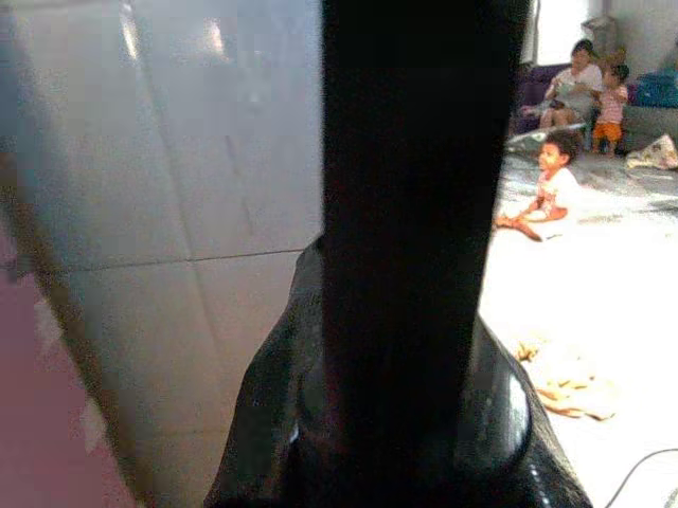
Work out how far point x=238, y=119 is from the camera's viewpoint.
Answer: About 38.6 cm
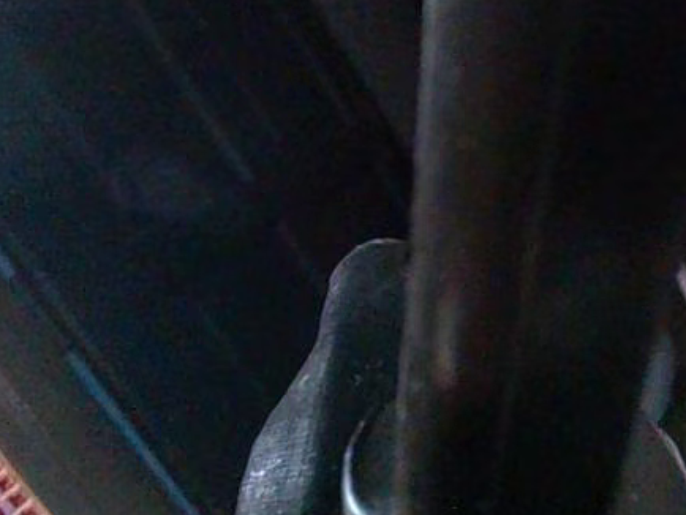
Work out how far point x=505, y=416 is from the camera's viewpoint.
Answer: About 5.7 cm
